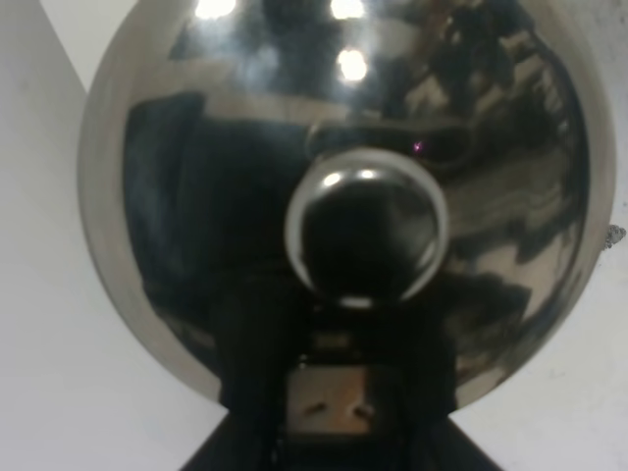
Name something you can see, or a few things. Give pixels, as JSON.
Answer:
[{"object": "stainless steel teapot", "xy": [197, 196]}]

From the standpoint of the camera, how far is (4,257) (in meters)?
0.325

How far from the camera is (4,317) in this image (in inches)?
12.90
